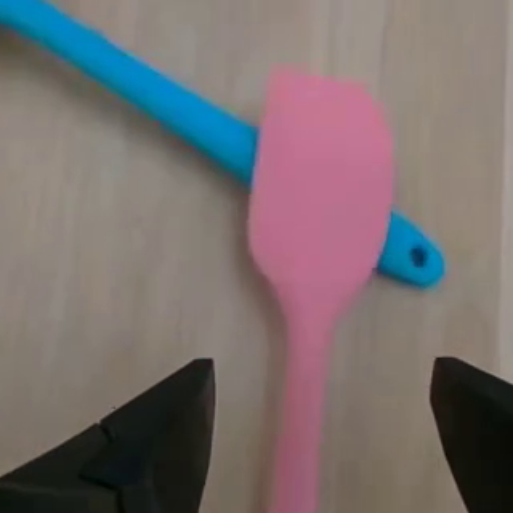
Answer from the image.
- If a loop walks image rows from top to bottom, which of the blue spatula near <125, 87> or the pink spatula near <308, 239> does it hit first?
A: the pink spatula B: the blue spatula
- B
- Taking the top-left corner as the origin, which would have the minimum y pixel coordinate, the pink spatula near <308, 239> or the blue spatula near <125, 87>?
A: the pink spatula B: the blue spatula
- B
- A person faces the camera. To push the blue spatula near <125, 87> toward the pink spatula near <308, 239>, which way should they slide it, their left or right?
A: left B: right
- A
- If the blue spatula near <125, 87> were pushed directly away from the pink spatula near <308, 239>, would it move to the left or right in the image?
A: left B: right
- A
